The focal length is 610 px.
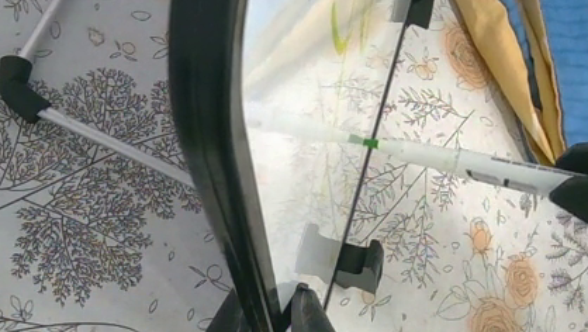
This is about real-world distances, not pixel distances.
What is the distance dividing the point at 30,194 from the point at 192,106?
170mm

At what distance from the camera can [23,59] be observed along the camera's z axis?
227 mm

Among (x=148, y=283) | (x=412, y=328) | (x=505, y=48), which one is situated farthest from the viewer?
(x=505, y=48)

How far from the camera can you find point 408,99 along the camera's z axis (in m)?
0.342

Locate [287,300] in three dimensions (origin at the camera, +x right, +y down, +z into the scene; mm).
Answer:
(-1, 29, 128)

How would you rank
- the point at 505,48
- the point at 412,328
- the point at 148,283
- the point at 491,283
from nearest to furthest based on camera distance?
the point at 148,283 → the point at 412,328 → the point at 491,283 → the point at 505,48

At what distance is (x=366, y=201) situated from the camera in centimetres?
30.0

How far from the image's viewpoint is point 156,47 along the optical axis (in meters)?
0.264

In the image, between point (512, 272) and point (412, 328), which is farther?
point (512, 272)

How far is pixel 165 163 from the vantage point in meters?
0.246

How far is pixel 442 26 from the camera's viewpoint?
1.246 feet

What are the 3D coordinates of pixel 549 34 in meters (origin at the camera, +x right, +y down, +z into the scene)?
(0.163, -0.083, 0.396)

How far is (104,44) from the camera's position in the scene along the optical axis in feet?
0.825

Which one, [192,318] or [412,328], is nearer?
[192,318]

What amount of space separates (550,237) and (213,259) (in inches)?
9.07

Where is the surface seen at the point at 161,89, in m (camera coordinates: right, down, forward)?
(-0.056, -0.032, 0.258)

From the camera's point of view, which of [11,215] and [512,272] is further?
[512,272]

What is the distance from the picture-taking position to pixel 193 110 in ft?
0.225

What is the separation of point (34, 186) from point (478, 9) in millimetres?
284

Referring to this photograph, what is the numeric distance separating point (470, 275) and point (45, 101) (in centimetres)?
22.7

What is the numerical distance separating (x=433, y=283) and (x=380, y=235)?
0.040 m

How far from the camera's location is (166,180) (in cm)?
24.6

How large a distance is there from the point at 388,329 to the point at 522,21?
0.727 ft
